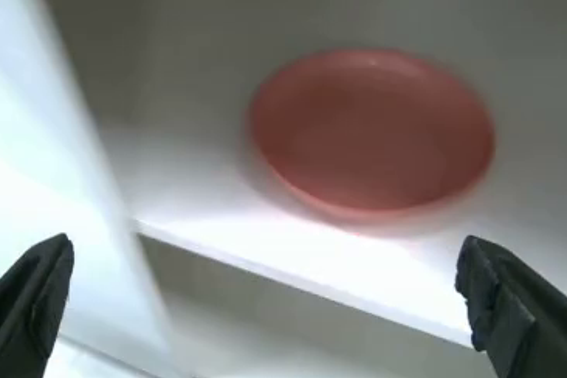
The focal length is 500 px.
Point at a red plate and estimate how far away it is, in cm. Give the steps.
Pixel: (372, 127)
Endpoints: (248, 137), (494, 137)
Size in the image = 494 - 248 = 246 px
Physical size ≈ 16.2 cm
Depth = focal length * physical size / size in the image = 500 * 16.2 / 246 = 32.9 cm
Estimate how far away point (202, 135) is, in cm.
37.3
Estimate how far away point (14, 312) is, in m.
0.094
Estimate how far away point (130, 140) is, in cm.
38.0
